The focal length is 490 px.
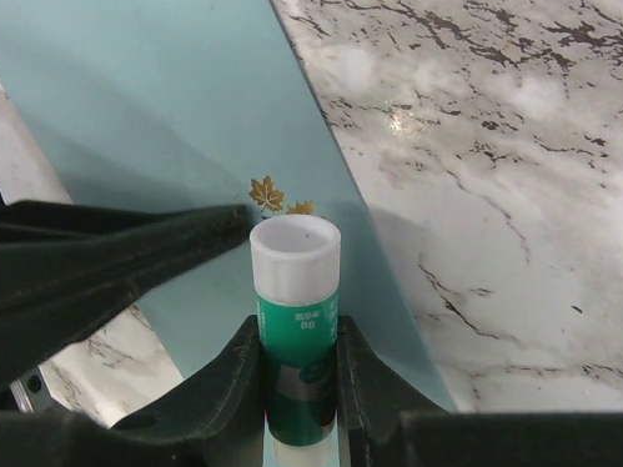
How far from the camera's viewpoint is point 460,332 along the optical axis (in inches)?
5.24

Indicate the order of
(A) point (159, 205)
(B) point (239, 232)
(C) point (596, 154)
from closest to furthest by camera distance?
1. (C) point (596, 154)
2. (B) point (239, 232)
3. (A) point (159, 205)

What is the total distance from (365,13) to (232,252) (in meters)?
0.083

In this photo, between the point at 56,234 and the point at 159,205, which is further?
the point at 159,205

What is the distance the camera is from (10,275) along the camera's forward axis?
0.111 meters

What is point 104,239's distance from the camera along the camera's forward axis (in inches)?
4.84

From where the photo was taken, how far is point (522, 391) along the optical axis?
13.2 centimetres

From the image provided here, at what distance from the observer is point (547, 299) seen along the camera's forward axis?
118mm

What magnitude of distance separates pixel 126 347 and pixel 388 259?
13.7cm

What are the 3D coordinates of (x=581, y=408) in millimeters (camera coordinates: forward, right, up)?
(125, 72, -47)

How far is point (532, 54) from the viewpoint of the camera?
0.324 feet

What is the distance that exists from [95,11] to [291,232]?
0.306ft

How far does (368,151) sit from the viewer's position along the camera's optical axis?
0.124 m

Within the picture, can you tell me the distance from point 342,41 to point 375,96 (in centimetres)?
1.4

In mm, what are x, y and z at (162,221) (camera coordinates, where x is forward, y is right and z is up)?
(134, -40, 3)

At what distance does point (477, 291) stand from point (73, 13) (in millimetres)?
140

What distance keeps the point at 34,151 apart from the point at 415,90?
14.6 centimetres

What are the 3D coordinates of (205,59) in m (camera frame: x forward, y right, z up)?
(0.134, -0.028, 0.046)

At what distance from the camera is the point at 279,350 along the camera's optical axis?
11.2 cm

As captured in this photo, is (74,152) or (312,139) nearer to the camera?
(312,139)

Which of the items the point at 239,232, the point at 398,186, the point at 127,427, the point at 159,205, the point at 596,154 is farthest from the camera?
the point at 159,205

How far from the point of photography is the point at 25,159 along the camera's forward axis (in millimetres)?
190
